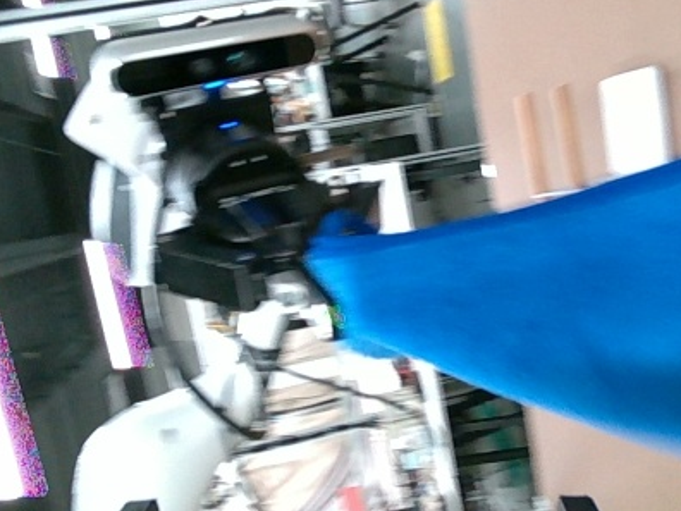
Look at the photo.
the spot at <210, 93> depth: 40 centimetres.
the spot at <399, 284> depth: 27 centimetres.
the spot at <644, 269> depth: 21 centimetres.
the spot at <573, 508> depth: 14 centimetres.
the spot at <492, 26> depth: 121 centimetres.
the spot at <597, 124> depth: 88 centimetres.
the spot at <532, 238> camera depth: 24 centimetres.
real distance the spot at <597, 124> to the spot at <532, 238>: 73 centimetres.
